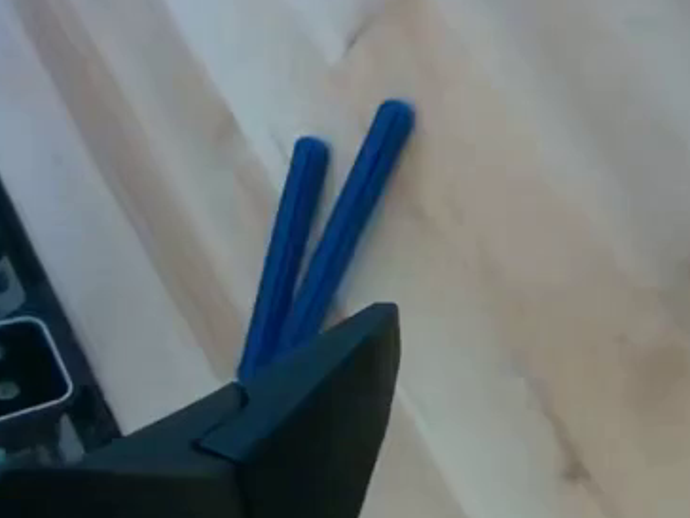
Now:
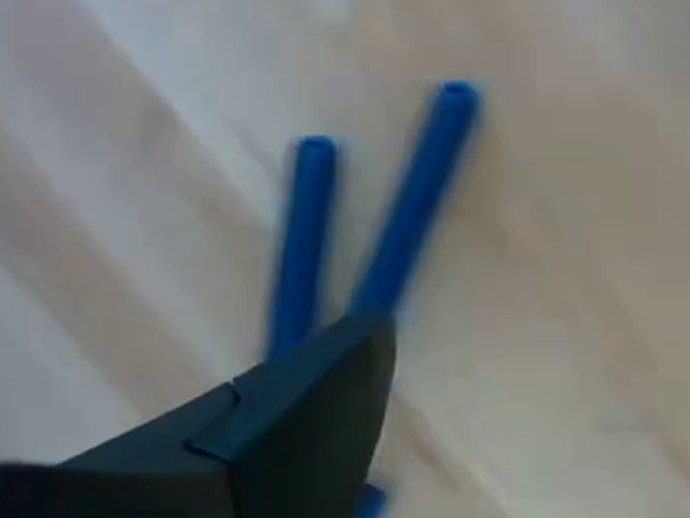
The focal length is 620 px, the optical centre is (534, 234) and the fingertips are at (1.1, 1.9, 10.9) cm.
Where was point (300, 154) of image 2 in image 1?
[301, 149]
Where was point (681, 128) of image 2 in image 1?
[546, 139]
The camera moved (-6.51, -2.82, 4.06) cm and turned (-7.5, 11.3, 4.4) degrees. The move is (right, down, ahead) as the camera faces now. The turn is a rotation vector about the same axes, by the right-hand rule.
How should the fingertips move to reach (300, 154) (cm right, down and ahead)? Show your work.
Match in image 1: (301, 149)
Lens distortion: small
With the camera's turn undone = (301, 149) rotated by (7.5, -11.3, -4.4) degrees = (129, 76)
Disparity in x = 129 − 300 = -171 px
Pixels from centre = 129 − 534 = -405 px
Depth = (focal length × move right − pixels from centre × move ahead) / disparity = (620 × (-6.51) − (-405) × 4.06) / (-171) = (-4036.2 − (-1644.3)) / (-171) = -2391.9 / (-171) = 14.0 cm
Right of the camera = (x − centre x) × depth / focal length = (300 − 534) × 14.0 / 620 = -5.3 cm
Down from the camera = (y − centre y) × depth / focal length = (154 − 234) × 14.0 / 620 = -1.8 cm
From the fingertips = (right, down, depth) − fingertips = (-5.3, -1.8, 14.0) − (1.1, 1.9, 10.9) = (-6.4, -3.7, 3.1) cm
Is that point where the fingertips would close? no
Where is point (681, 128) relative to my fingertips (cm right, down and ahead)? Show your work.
Match in image 1: (546, 139)
Lens distortion: small
With the camera's turn undone = (546, 139) rotated by (7.5, -11.3, -4.4) degrees = (410, 55)
Disparity in x = 410 − 681 = -271 px
Pixels from centre = 410 − 534 = -124 px
Depth = (focal length × move right − pixels from centre × move ahead) / disparity = (620 × (-6.51) − (-124) × 4.06) / (-271) = (-4036.2 − (-503.44)) / (-271) = -3532.76 / (-271) = 13.0 cm
Right of the camera = (x − centre x) × depth / focal length = (681 − 534) × 13.0 / 620 = 3.1 cm
Down from the camera = (y − centre y) × depth / focal length = (128 − 234) × 13.0 / 620 = -2.2 cm
From the fingertips = (right, down, depth) − fingertips = (3.1, -2.2, 13.0) − (1.1, 1.9, 10.9) = (2.0, -4.1, 2.1) cm
Is that point where the fingertips would close? no
